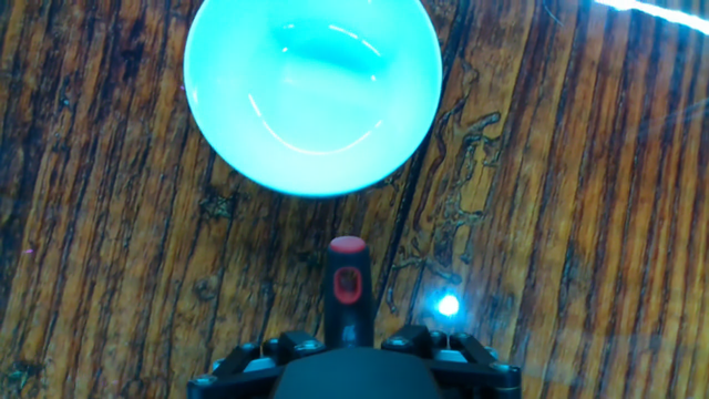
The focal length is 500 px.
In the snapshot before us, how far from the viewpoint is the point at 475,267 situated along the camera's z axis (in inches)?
14.92

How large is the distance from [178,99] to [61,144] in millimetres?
89

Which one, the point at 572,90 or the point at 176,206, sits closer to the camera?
the point at 176,206

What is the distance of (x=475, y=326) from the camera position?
1.234ft

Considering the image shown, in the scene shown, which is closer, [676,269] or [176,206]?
[176,206]

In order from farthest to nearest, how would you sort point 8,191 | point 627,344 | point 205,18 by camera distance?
point 627,344 > point 8,191 > point 205,18

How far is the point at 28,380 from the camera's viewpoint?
0.348 meters

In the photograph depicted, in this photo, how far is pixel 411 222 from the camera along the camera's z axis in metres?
0.377

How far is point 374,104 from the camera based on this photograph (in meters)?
0.365

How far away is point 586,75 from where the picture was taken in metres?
0.395

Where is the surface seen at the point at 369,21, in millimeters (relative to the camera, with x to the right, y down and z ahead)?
(7, -127, 343)

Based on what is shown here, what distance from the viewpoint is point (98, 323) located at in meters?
0.356

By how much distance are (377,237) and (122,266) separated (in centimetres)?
18.4

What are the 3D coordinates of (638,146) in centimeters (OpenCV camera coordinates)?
(22.0, -4.7, 39.5)

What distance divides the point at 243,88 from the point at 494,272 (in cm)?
22.8

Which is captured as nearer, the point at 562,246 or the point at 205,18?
the point at 205,18

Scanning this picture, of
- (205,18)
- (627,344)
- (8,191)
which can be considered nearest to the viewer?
(205,18)

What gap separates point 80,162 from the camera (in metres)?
0.362

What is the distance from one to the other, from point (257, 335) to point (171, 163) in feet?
0.459

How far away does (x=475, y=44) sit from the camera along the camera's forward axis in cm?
39.0

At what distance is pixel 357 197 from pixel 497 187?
0.356ft

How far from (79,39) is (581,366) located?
445 mm

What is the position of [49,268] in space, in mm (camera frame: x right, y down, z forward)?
(-219, 44, 355)
